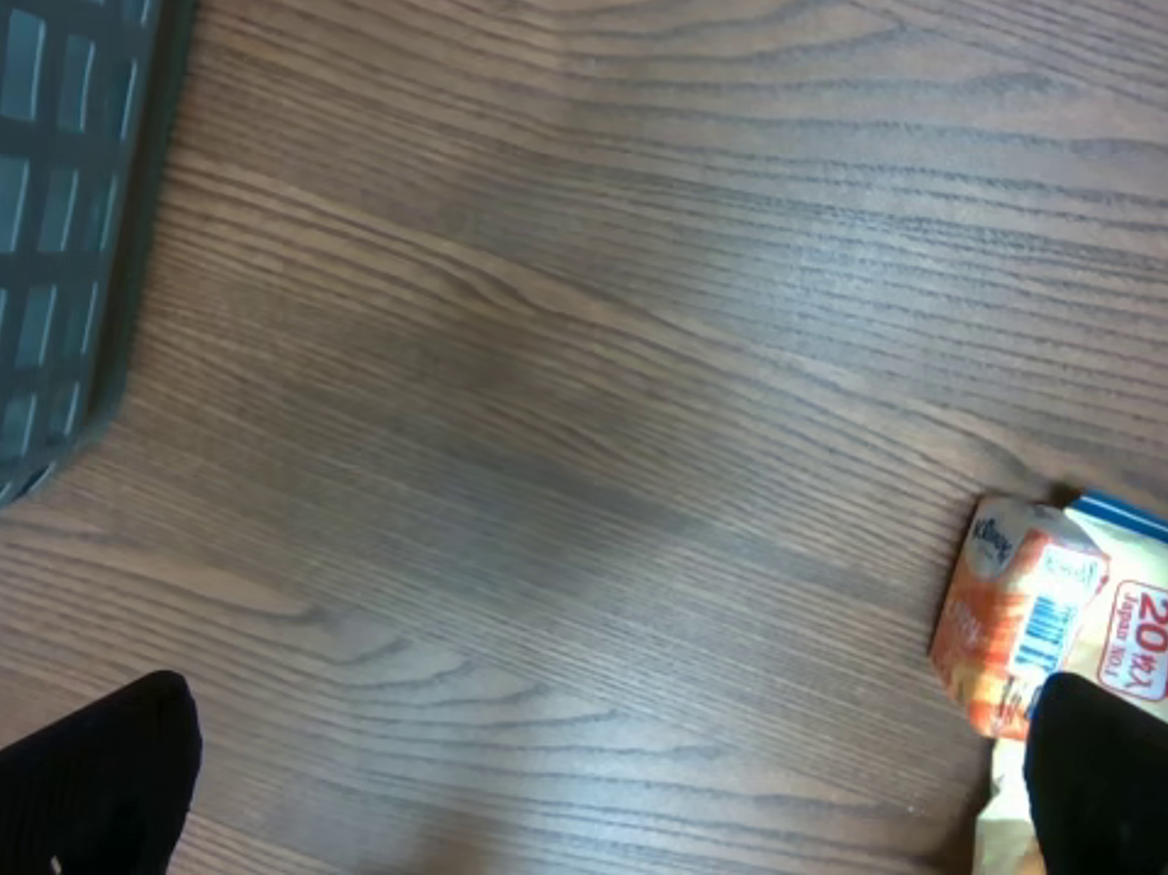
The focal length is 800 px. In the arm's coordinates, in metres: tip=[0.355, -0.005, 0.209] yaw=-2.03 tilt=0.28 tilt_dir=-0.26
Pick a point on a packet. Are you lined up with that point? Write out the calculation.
Packet: pixel (1030, 566)
Spot straight below the gripper: (629, 425)
Offset right in the picture: about 0.134 m
Offset up in the picture: about -0.036 m
Picture right, in the arm's axes = (cos(yaw), sin(yaw)) = (cos(-2.03), sin(-2.03)) = (-0.443, -0.896)
Picture up, in the arm's axes = (-sin(yaw), cos(yaw)) = (0.896, -0.443)
Move = offset right * picture right + offset up * picture up = 0.134 * (-0.443, -0.896) + (-0.036) * (0.896, -0.443) = (-0.092, -0.104) m
New position = tip + move = (0.355, -0.005) + (-0.092, -0.104) = (0.263, -0.109) m
Length of the move = sqrt((-0.092)^2 + (-0.104)^2) = 0.139 m
Lined up (within 0.02 m)? 0.139 >= 0.02, so no
